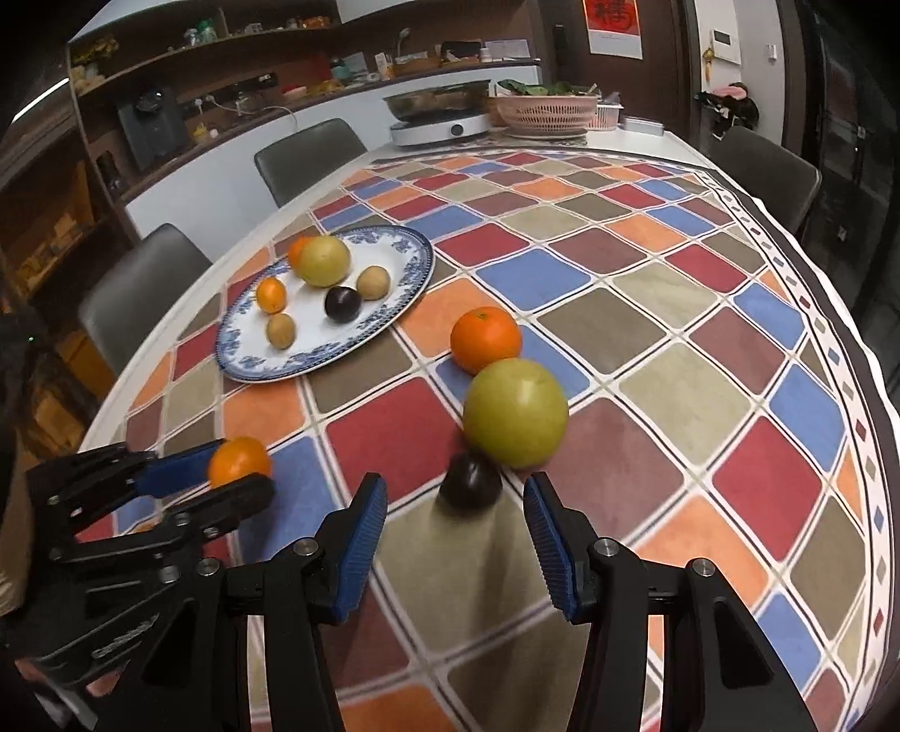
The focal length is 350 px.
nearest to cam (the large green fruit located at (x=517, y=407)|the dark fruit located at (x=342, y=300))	the large green fruit
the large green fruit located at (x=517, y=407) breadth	4.5 centimeters
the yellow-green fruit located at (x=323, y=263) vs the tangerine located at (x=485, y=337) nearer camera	the tangerine
